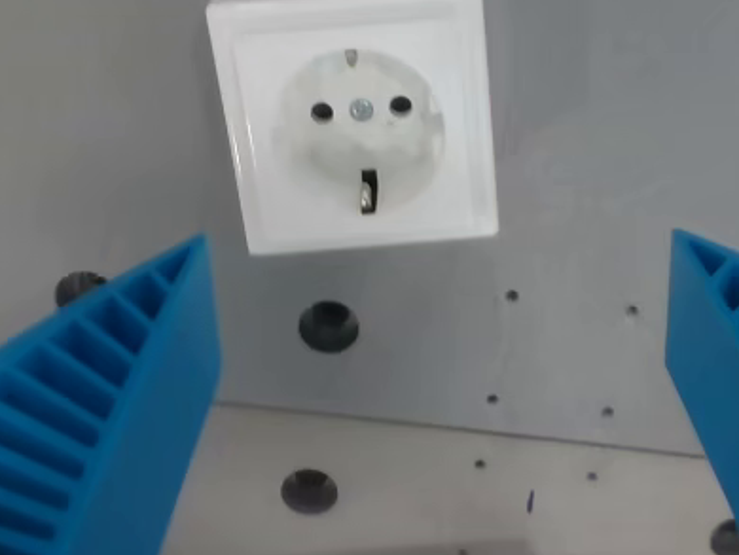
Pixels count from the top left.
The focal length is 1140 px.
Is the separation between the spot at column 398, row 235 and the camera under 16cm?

No

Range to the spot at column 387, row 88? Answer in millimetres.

Around 271mm

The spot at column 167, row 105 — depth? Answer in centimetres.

Around 31.0cm

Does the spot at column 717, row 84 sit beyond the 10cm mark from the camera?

Yes

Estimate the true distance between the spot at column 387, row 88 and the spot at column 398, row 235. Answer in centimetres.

Around 3.5cm

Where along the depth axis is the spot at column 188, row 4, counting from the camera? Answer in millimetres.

Around 298mm

